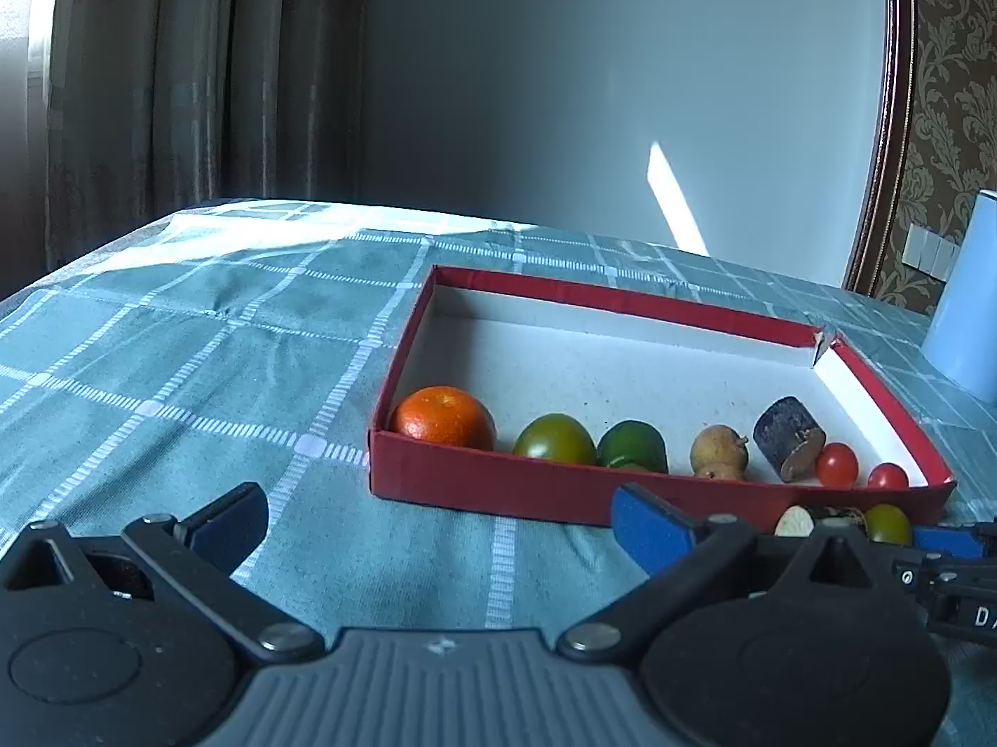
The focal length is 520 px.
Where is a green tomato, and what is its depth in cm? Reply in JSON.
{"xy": [554, 436], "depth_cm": 20.0}
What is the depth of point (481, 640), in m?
0.060
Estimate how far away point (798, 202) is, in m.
0.903
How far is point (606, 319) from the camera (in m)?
0.348
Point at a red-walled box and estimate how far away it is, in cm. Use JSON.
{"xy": [531, 345], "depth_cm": 33.0}
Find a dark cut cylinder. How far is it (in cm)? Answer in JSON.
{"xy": [789, 436], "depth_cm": 22.0}
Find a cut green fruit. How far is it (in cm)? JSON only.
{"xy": [632, 443], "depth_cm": 20.0}
